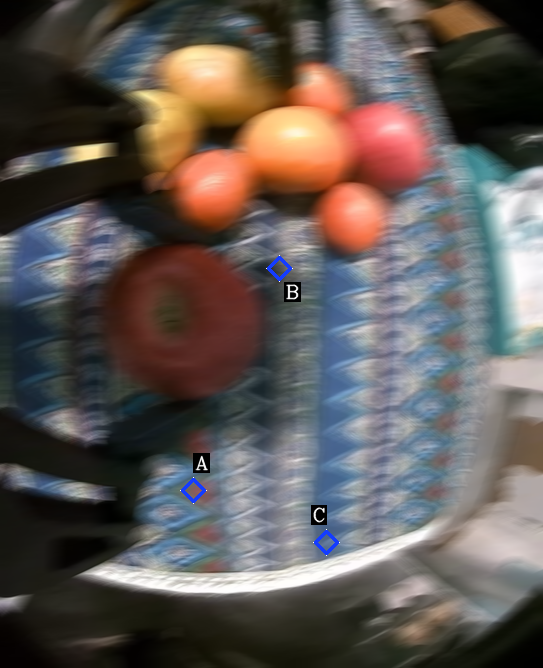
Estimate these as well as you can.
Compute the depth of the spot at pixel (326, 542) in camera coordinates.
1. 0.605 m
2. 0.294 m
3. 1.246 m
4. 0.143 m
4. 0.143 m

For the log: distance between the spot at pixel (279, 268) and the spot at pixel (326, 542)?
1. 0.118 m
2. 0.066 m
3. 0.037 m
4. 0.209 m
4. 0.209 m

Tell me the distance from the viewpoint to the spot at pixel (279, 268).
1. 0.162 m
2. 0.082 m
1. 0.162 m

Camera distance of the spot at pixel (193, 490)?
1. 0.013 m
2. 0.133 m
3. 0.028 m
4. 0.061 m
2. 0.133 m

